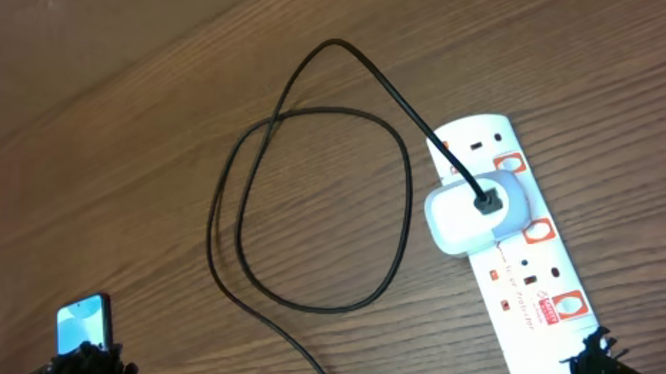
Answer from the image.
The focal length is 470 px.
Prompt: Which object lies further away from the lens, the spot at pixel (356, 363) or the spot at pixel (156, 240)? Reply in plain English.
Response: I'd go with the spot at pixel (156, 240).

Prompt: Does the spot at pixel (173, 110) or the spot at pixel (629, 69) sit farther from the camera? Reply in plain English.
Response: The spot at pixel (173, 110) is the more distant one.

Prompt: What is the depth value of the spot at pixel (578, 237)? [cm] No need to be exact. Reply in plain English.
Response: 33 cm.

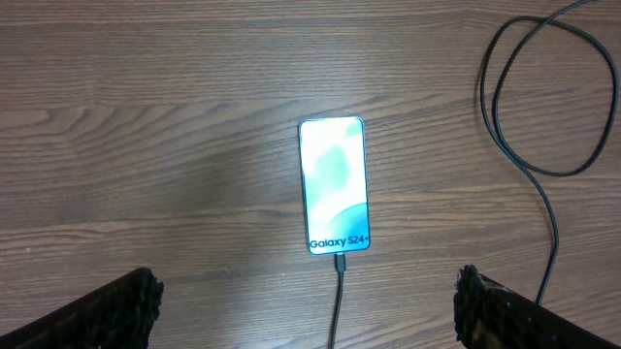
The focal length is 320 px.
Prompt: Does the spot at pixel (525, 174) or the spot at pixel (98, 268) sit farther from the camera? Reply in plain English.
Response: The spot at pixel (525, 174) is the more distant one.

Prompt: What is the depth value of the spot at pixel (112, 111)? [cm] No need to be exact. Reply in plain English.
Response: 34 cm.

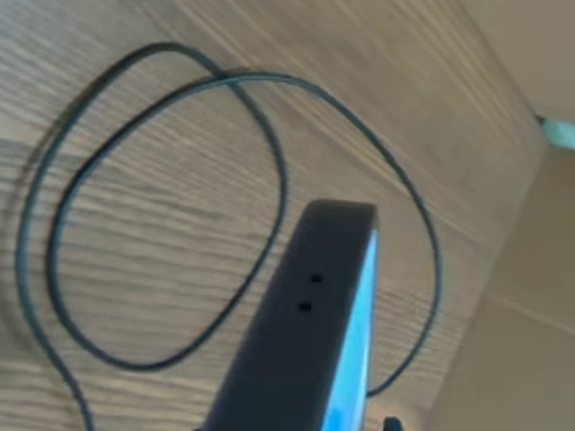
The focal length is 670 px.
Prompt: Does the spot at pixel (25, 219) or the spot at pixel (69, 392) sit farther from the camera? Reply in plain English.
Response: The spot at pixel (69, 392) is the more distant one.

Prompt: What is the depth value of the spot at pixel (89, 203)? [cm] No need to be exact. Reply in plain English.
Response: 38 cm.

